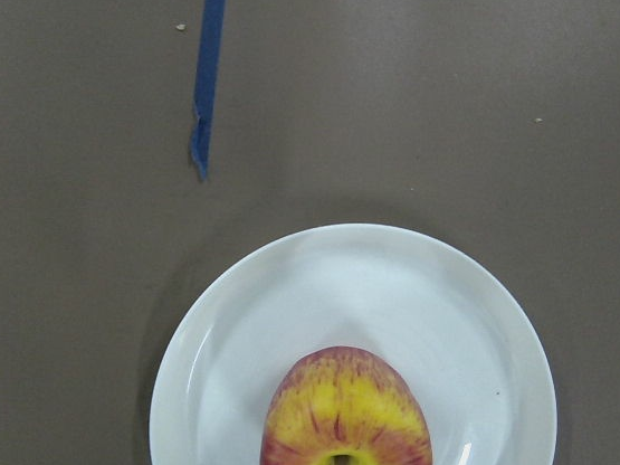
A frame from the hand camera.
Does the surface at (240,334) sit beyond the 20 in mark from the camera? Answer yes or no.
no
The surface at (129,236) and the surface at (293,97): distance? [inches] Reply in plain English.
Around 4.0 in.
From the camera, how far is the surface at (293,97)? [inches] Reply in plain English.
Its depth is about 9.6 in.
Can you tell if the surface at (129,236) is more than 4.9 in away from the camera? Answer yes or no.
yes
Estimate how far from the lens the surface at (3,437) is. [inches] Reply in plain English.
About 9.6 in.
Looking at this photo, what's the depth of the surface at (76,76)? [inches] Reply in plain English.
It's 9.5 in away.
